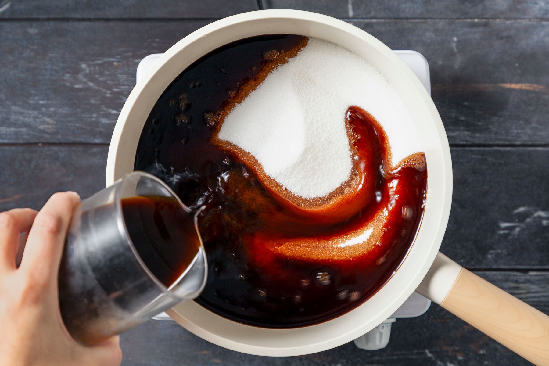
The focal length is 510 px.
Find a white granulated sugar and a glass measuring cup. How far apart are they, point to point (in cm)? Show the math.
White granulated sugar: at (317, 118), depth ≈ 36.3 cm
Glass measuring cup: at (120, 265), depth ≈ 27.3 cm
Difference in the image plane ≈ 14.4 cm
Depth difference = 36.3 - 27.3 = 9.0 cm
Straight-line distance = sqrt(difference in the image plane^2 + depth difference^2) = sqrt(14.4^2 + 9.0^2) = 17.0 cm
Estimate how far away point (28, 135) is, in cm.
46.4
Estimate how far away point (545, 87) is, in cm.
46.3
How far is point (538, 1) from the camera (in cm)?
46.6
